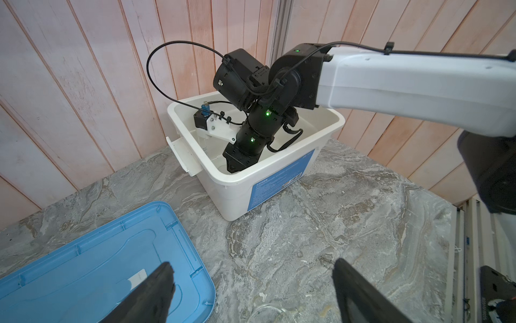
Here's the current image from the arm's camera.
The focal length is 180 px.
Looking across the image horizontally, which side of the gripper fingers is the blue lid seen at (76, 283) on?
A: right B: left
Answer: B
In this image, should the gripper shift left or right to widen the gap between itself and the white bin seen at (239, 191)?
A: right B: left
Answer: A
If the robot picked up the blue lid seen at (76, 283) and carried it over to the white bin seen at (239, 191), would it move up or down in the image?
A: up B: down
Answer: A
